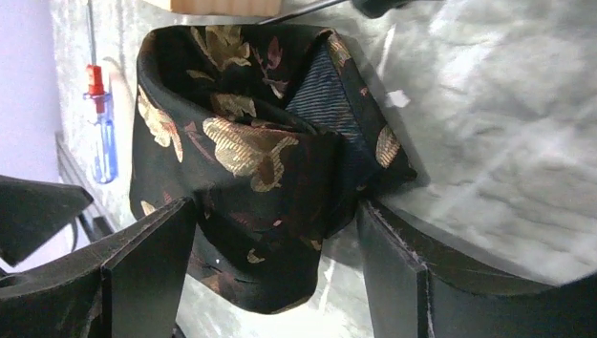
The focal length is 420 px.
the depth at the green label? I can't tell, because I don't see any green label.
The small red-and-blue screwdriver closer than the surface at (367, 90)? nope
